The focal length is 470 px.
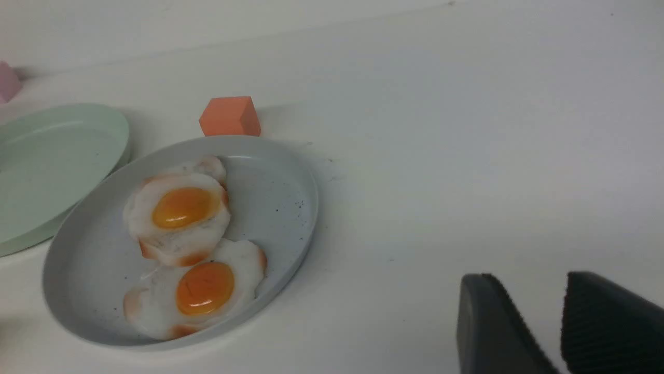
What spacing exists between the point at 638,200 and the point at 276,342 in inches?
9.33

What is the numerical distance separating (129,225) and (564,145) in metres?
0.315

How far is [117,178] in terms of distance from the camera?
1.215ft

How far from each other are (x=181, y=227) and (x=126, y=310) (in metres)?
0.062

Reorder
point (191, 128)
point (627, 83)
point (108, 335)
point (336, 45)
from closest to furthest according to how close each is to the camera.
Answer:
1. point (108, 335)
2. point (627, 83)
3. point (191, 128)
4. point (336, 45)

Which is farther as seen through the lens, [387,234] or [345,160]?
[345,160]

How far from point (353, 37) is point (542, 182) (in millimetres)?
279

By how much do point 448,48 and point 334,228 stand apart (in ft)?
0.796

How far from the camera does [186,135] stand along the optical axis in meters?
0.431

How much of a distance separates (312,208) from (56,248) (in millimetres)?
177

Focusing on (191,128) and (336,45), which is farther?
(336,45)

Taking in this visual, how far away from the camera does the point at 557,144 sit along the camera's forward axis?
1.117ft

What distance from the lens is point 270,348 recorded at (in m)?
0.265

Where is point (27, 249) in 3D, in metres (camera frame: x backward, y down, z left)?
(-0.357, 0.040, 0.238)

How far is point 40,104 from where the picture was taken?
0.519 m

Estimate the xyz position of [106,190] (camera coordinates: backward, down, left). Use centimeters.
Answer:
(-36.5, -0.4, 18.1)

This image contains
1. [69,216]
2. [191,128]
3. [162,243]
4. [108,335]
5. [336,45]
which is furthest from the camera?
[336,45]

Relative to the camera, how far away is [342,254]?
0.303 m

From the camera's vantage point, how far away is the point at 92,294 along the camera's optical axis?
0.309 meters

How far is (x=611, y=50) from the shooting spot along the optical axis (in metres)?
0.411

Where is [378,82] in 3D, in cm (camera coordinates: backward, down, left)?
(-43.7, -10.5, -3.4)

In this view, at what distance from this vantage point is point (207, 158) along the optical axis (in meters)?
0.380

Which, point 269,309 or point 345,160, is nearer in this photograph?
point 269,309
